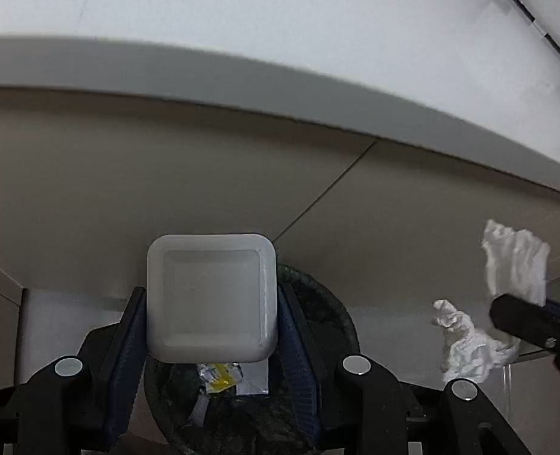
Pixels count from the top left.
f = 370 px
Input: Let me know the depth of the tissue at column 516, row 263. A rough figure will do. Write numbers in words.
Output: One hundred sixty millimetres.
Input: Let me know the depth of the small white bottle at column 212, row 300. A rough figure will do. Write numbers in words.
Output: One hundred seven millimetres.
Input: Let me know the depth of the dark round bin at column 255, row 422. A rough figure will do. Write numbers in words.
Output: Five hundred fifty-seven millimetres.
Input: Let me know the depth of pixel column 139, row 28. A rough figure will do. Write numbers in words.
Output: One hundred forty-six millimetres.
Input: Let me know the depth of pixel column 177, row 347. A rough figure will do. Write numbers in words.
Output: One hundred three millimetres.
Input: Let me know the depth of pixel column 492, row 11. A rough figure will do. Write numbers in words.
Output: Three hundred eighty-eight millimetres.
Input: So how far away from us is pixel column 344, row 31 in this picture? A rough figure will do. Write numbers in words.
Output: Two hundred one millimetres.
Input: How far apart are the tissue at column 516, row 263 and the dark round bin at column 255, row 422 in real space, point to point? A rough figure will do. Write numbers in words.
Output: Five hundred twenty-two millimetres.
